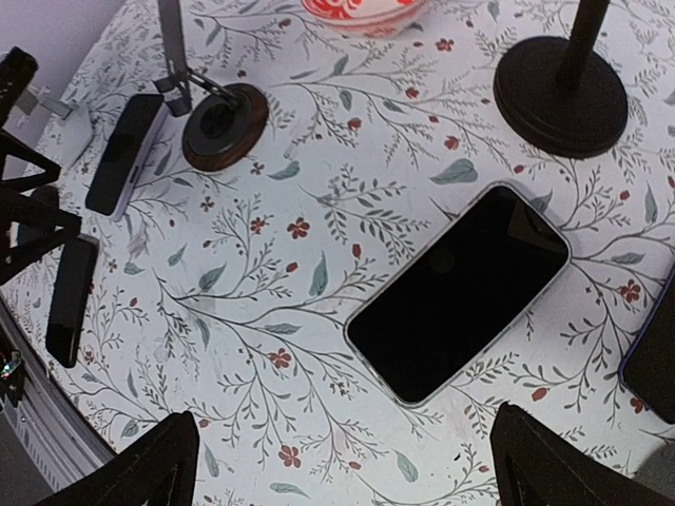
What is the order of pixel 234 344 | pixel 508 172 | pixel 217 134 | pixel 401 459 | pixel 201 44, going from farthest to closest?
pixel 201 44 → pixel 217 134 → pixel 234 344 → pixel 508 172 → pixel 401 459

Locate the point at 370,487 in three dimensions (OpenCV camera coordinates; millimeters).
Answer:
(22, 162, 209)

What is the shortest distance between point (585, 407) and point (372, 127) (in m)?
0.254

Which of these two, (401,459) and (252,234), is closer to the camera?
(401,459)

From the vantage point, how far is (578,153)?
8.21 inches

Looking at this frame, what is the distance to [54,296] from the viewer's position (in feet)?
1.100

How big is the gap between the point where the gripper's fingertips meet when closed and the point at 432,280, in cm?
14.2

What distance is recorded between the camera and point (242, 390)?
0.251m

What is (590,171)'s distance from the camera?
0.691 feet

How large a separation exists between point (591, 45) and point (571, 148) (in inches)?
2.90

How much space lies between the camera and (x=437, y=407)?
0.689 ft

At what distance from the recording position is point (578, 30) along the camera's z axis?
0.519 feet

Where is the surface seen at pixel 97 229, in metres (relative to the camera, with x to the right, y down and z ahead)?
(-0.270, -0.024, 0.341)

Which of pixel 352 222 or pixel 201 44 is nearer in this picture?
pixel 352 222

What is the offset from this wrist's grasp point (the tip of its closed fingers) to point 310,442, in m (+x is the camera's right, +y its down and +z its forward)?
(-0.021, 0.082, 0.134)

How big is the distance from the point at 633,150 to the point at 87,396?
0.554 m

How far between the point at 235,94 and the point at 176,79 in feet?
0.224

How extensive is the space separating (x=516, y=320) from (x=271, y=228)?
18.6cm

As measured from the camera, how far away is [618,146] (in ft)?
0.676

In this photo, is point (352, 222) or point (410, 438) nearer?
point (410, 438)

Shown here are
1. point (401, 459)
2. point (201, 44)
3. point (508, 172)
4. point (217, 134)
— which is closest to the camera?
point (401, 459)

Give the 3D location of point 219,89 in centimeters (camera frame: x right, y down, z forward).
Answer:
(-10.0, -13.6, 27.2)

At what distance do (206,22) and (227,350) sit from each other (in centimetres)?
38.9

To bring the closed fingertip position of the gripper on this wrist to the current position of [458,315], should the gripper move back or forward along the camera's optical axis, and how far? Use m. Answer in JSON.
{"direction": "forward", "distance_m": 0.117}

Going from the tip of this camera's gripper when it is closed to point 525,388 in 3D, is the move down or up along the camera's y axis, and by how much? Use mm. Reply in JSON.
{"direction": "down", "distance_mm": 35}

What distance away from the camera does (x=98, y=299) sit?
31.8 cm

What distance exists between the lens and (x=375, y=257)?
244 millimetres
